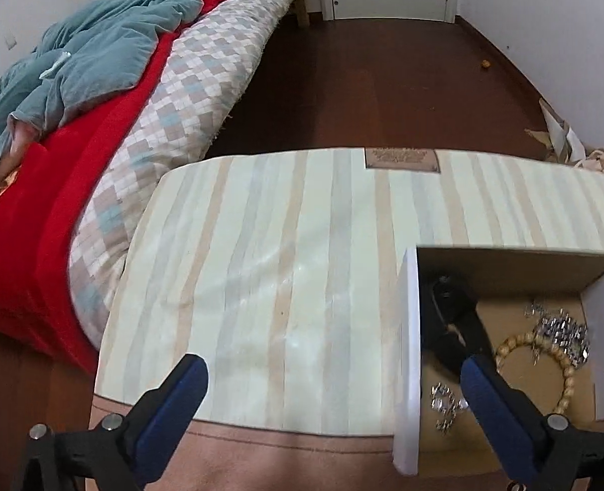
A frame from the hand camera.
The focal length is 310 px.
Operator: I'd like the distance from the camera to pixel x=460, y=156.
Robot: 27.7 cm
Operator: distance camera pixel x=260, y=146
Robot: 100.7 cm
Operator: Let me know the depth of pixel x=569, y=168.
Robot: 24.9 cm
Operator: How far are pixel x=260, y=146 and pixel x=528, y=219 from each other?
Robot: 91.0 cm
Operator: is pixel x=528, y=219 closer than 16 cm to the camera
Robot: No
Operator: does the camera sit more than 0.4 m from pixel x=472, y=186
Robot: No
